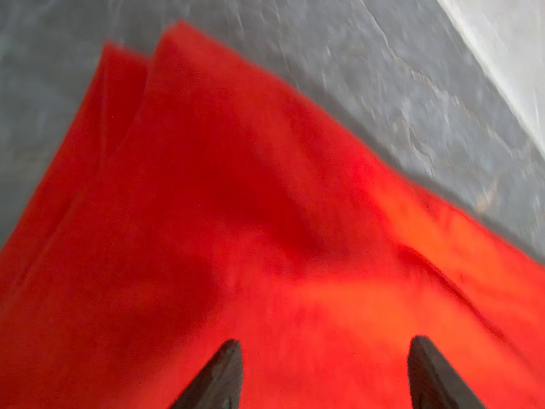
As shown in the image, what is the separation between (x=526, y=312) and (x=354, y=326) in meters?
0.18

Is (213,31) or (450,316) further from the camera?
(450,316)

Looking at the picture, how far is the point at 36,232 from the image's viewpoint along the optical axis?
96 mm

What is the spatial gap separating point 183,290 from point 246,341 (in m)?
0.03

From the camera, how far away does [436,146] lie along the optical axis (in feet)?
0.53

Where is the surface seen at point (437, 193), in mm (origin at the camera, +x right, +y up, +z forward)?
(101, 6, 163)

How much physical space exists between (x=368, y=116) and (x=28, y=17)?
123mm

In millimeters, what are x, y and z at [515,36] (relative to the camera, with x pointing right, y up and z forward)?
(171, 110, 174)

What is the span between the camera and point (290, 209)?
0.12m

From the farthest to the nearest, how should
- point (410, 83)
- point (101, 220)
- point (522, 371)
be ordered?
1. point (522, 371)
2. point (410, 83)
3. point (101, 220)

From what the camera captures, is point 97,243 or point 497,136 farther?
point 497,136

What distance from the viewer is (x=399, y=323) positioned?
14.5 cm

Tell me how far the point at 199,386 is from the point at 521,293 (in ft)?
0.79

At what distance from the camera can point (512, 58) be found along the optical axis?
18.8 centimetres

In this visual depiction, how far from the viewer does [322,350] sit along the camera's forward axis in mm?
129

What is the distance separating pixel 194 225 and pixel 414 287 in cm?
11.5

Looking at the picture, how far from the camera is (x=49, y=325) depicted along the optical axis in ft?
0.32

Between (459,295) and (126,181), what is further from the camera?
(459,295)

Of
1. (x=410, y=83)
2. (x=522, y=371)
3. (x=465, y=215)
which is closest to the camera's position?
(x=410, y=83)

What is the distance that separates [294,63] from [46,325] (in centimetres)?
11.6

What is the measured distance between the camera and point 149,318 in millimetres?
106

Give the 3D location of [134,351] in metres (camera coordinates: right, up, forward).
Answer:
(-0.042, -0.044, 0.106)

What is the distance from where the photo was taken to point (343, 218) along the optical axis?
4.93 inches
